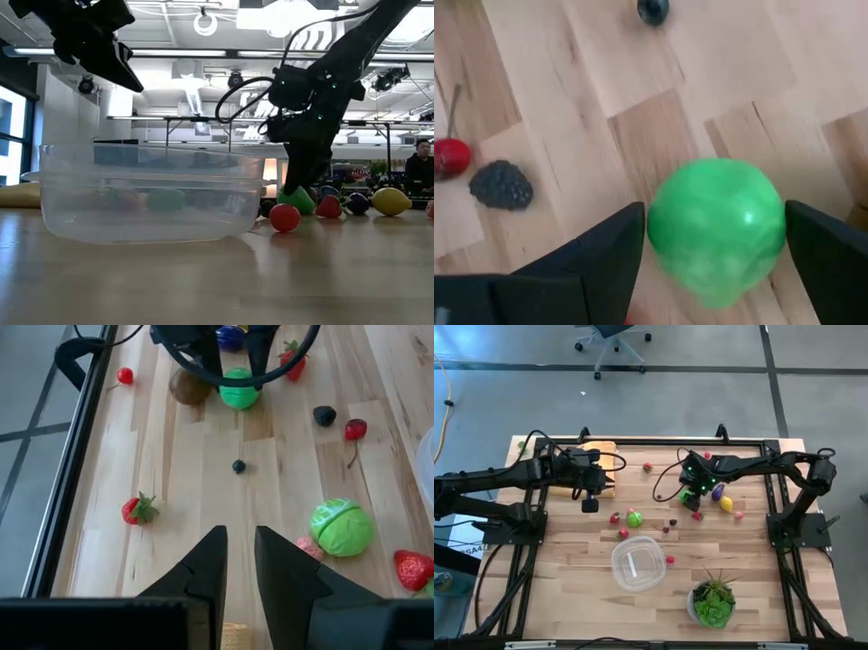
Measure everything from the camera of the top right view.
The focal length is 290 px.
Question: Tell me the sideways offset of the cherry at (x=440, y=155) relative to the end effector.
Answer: Close to 13.5 centimeters to the left.

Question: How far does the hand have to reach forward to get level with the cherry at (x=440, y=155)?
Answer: About 4.1 centimeters.

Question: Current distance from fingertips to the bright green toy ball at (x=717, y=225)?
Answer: It's 1.8 centimeters.

